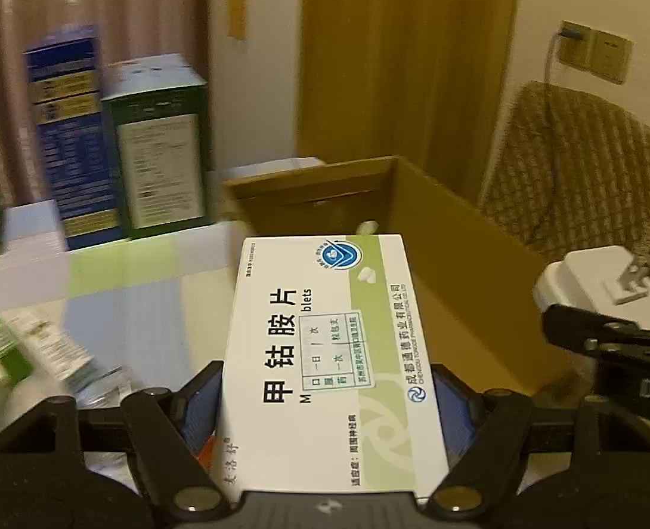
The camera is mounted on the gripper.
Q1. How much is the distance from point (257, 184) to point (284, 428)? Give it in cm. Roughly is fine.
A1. 36

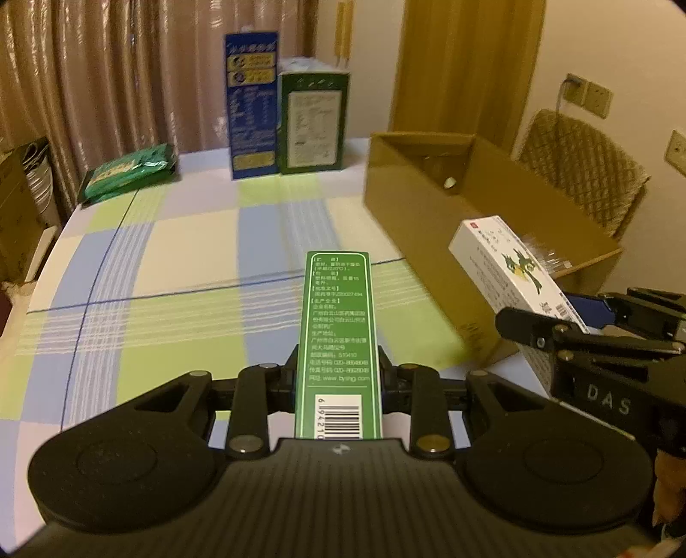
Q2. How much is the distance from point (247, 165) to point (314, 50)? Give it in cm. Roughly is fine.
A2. 105

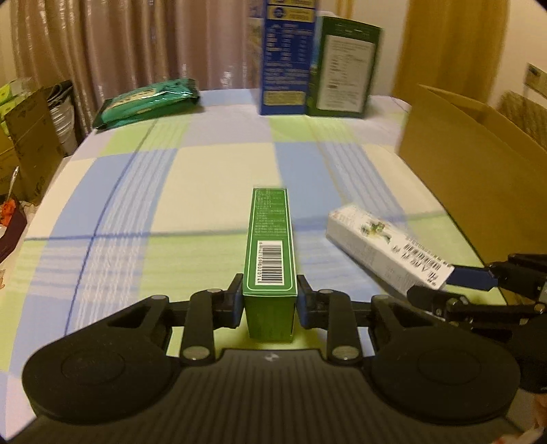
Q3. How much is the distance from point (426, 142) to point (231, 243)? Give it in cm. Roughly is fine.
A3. 30

